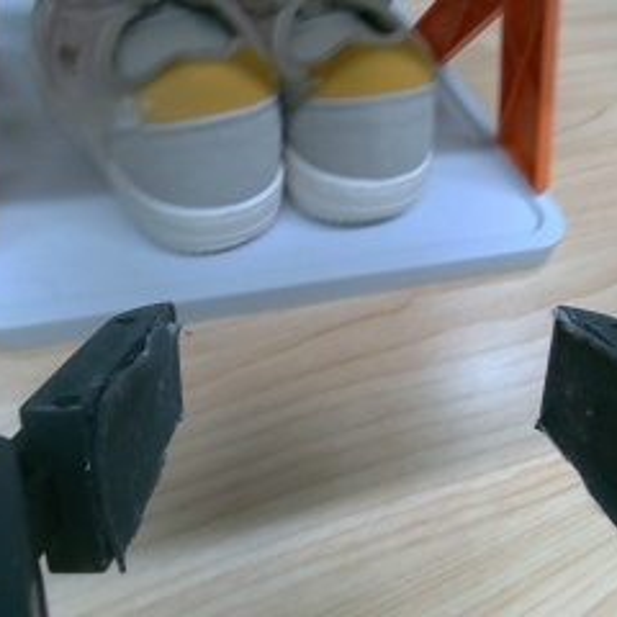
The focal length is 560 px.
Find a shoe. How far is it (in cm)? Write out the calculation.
Position in the image: (350, 57)
Edges: (286, 117), (436, 80)
Apparent span = √((436 − 286)² + (117 − 80)²) = 154 px
Physical span ≈ 5.3 cm
Depth = focal length × physical span / apparent span = 560 × 5.3 / 154 = 19.3 cm
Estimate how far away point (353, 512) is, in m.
0.167
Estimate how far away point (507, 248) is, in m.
0.227
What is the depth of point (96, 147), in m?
0.198
